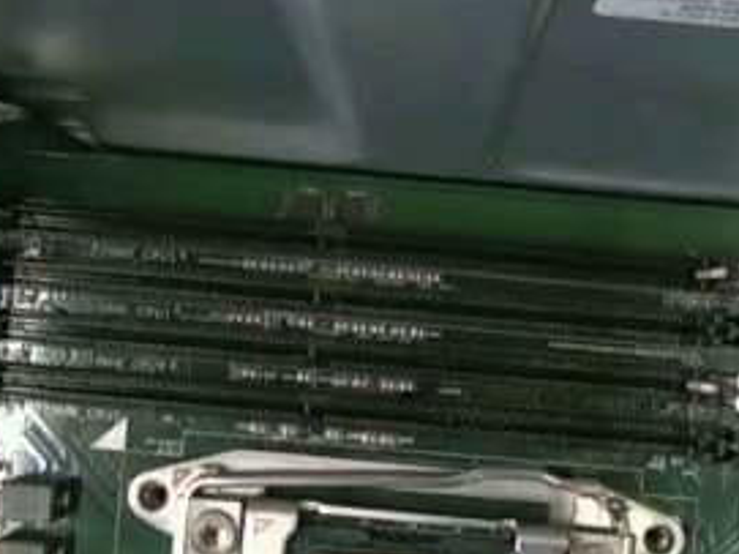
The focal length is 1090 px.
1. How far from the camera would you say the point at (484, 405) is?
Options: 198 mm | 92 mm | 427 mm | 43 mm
198 mm
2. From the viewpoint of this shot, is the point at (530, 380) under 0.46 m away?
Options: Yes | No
Yes
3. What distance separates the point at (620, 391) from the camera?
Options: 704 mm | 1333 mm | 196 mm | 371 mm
196 mm
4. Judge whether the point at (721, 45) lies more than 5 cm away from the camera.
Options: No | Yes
Yes
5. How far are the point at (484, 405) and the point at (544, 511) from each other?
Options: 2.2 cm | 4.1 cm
2.2 cm
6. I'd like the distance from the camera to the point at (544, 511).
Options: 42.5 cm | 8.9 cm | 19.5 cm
19.5 cm
